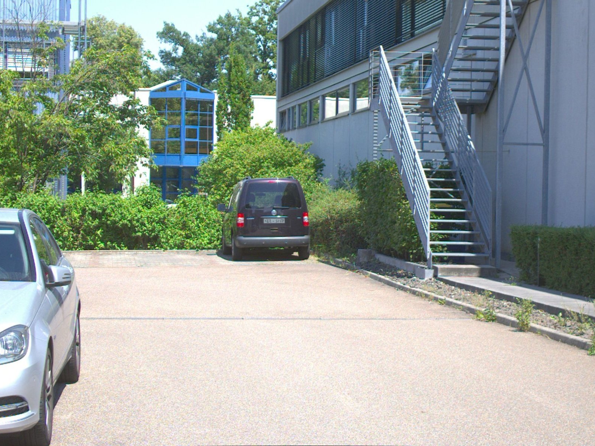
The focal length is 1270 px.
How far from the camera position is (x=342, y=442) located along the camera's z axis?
8154mm

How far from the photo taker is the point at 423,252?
23.3 m

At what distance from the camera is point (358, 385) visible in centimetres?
1055

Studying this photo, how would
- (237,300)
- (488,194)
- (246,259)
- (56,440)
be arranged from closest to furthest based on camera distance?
(56,440), (237,300), (488,194), (246,259)

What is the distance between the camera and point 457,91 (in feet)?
80.4

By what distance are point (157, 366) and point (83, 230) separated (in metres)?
20.9

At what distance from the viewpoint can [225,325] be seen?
50.2 ft

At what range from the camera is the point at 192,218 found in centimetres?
3246

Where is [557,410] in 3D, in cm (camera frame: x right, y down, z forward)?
(194, 139, 954)

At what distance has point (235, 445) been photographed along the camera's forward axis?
26.2ft

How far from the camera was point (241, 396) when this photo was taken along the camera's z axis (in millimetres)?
9900

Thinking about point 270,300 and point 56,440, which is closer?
point 56,440

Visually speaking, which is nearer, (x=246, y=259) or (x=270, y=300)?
(x=270, y=300)

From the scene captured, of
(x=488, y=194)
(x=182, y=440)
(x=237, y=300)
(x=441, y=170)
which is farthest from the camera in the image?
(x=441, y=170)

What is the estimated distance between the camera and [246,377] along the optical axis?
10963mm

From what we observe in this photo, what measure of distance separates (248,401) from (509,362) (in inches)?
142

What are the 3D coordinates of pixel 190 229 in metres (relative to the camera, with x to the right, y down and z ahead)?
(-2.71, 0.17, 32.24)

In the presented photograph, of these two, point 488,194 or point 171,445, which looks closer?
point 171,445

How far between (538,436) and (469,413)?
36.2 inches

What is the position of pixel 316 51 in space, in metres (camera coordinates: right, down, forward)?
(0.77, -6.82, 51.03)

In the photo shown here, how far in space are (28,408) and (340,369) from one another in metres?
4.83

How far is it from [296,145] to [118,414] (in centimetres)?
3729

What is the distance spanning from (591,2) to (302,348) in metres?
10.3
